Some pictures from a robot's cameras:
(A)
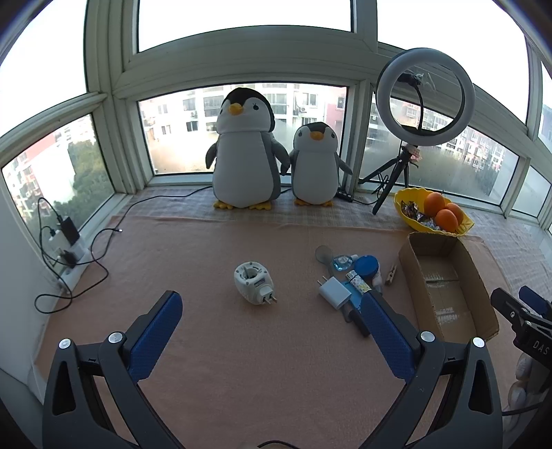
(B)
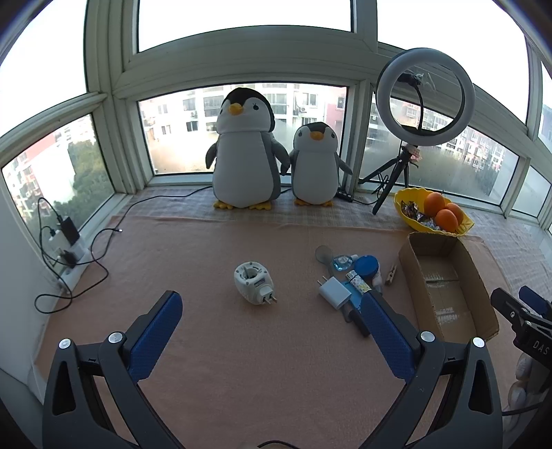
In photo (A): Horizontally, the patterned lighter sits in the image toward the right.
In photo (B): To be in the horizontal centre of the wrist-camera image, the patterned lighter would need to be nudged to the left.
